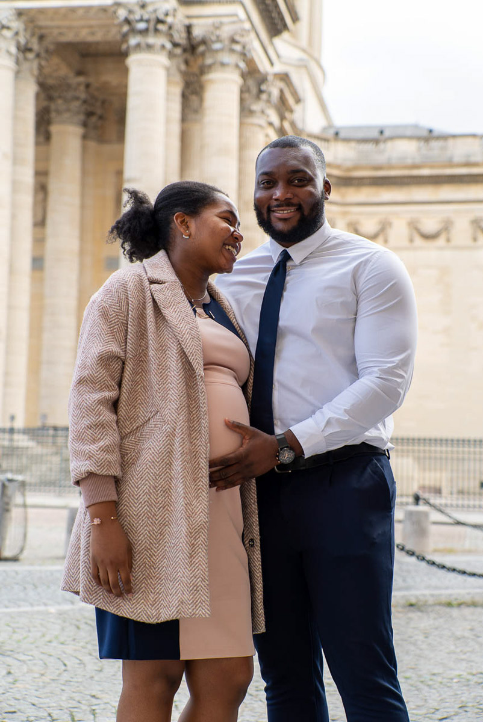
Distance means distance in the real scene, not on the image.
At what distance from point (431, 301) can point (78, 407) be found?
32.3 meters

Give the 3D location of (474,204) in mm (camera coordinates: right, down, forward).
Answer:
(9268, -6206, 33656)

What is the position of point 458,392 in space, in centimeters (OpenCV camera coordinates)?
(854, 124, 3334)

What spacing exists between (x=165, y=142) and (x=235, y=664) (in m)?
20.1

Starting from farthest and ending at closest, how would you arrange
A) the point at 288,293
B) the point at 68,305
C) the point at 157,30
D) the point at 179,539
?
the point at 68,305, the point at 157,30, the point at 288,293, the point at 179,539

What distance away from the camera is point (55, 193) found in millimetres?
25734

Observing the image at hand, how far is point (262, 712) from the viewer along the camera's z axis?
468cm

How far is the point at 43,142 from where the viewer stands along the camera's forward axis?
27.5 metres

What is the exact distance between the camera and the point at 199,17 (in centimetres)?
2152

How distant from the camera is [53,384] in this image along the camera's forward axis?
82.1 feet

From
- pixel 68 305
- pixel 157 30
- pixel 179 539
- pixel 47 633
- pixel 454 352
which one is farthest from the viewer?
pixel 454 352

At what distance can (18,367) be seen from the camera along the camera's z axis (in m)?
21.3

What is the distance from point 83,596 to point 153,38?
19773mm

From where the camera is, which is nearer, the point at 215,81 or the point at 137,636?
the point at 137,636

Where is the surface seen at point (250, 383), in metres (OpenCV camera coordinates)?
(0.03, 0.08, 3.18)

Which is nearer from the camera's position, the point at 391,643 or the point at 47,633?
the point at 391,643

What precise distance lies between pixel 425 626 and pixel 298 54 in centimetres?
3838

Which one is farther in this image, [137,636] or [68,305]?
[68,305]

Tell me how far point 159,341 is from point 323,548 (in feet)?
3.04

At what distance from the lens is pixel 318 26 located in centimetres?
4353

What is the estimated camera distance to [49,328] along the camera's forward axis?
2544cm

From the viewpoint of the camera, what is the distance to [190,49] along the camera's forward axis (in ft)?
72.8

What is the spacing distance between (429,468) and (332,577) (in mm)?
23790
